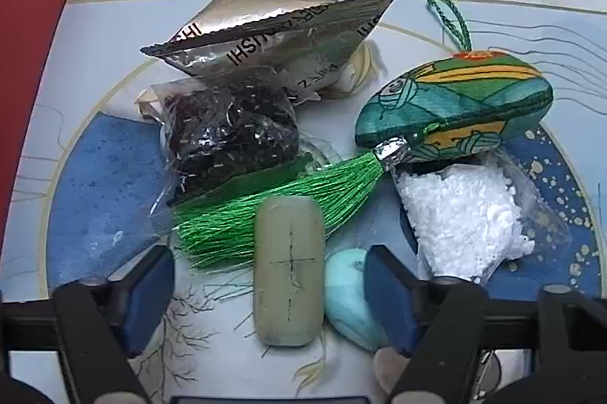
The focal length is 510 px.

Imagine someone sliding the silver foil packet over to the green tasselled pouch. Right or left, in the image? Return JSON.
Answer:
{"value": "right"}
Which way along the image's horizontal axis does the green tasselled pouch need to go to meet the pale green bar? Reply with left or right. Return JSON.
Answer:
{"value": "left"}
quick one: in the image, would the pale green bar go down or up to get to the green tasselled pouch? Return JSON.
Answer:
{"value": "up"}
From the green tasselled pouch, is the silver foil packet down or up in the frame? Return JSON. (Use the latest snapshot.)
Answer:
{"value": "up"}
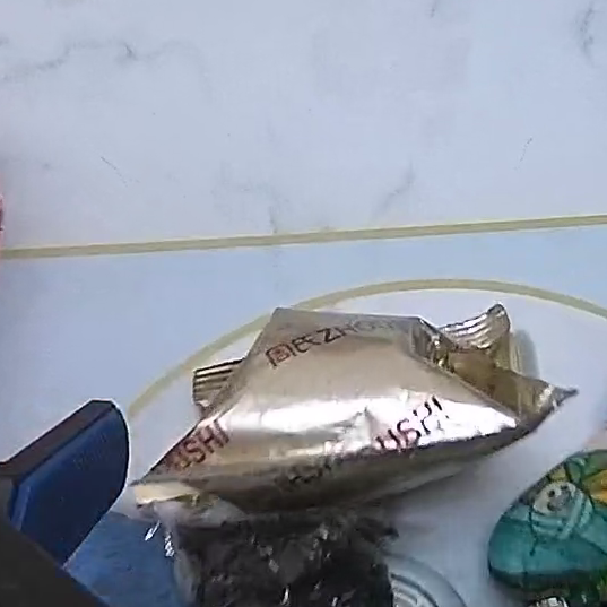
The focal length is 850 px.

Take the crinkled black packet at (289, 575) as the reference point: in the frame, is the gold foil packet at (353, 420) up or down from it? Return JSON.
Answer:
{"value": "up"}
